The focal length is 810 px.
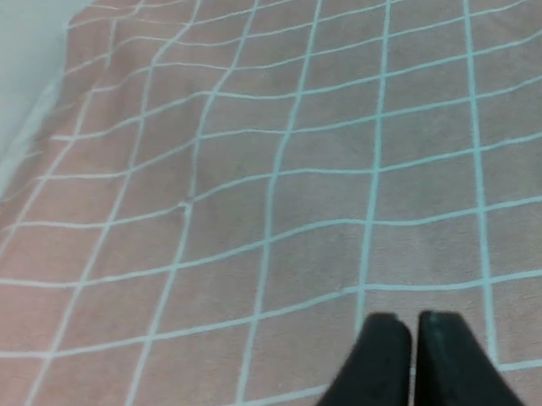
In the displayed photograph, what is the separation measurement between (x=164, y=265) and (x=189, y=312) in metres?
0.037

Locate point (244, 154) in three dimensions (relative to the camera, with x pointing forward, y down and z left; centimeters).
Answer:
(40.9, -2.4, 1.3)

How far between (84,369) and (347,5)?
270 millimetres

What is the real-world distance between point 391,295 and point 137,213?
0.514 ft

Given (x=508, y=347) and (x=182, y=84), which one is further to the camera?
(x=182, y=84)

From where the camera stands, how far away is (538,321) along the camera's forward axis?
268mm

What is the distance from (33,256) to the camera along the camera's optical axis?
0.417 m

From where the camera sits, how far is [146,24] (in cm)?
56.1

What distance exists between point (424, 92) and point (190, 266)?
0.463ft

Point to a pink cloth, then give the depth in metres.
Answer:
(374, 150), 0.376 metres

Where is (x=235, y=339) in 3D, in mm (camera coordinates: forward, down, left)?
(324, 53, 13)

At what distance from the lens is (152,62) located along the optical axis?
0.507m

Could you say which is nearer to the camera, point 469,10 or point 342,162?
point 342,162

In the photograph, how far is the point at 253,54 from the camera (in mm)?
492

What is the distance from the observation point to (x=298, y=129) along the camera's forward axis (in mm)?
411

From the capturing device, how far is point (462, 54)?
408 millimetres

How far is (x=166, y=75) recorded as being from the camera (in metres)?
0.490
